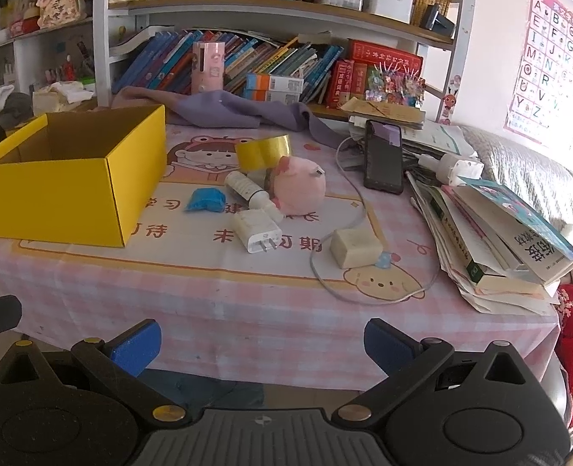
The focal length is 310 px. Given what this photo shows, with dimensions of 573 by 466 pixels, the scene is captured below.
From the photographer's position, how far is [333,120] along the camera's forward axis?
2.564 feet

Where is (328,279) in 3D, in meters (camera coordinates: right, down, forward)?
(0.047, 0.052, 0.349)

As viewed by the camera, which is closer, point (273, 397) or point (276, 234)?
point (276, 234)

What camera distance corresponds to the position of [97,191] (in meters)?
0.29

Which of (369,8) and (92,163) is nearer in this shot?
(92,163)

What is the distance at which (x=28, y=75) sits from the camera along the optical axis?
2.385 ft

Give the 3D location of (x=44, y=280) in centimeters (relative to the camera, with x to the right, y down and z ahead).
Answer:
(-28.9, 5.5, 29.4)

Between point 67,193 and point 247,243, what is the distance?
216mm

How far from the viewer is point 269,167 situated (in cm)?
44.5

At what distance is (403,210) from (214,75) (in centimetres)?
55.7

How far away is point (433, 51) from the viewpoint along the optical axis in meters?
0.84

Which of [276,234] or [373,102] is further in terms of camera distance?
[373,102]

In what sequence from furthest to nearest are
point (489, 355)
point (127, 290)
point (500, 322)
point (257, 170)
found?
point (257, 170) → point (500, 322) → point (127, 290) → point (489, 355)

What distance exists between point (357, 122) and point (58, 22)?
0.85 m

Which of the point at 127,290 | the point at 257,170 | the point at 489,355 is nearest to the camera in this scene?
the point at 489,355

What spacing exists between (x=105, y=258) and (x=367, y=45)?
814mm

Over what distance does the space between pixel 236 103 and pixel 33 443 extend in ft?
2.44

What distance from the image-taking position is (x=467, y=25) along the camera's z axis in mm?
572

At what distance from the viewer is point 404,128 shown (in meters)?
0.60

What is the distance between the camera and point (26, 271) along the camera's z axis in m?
0.29

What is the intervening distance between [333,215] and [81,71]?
3.224 ft

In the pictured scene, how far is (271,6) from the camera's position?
0.64 m

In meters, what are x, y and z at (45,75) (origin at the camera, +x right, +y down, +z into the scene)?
(-0.882, -0.611, 0.811)
